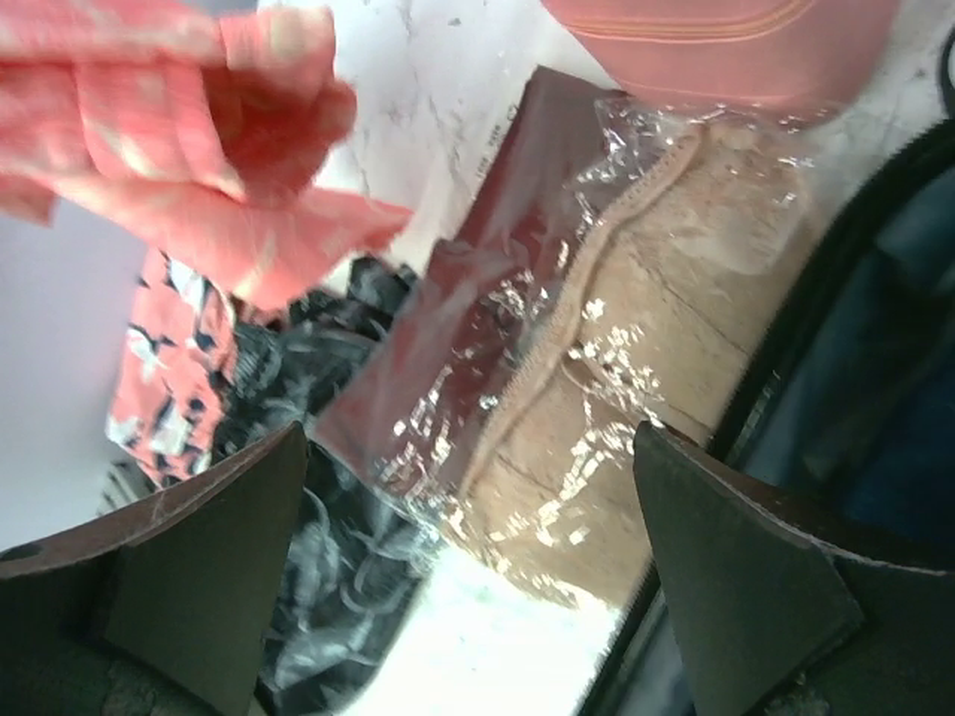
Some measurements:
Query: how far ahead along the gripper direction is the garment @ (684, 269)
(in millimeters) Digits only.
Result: 120
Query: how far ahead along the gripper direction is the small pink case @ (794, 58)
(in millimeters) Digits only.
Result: 152
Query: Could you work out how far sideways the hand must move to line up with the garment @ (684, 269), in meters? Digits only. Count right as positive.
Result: 0.097
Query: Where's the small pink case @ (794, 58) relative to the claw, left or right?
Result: right
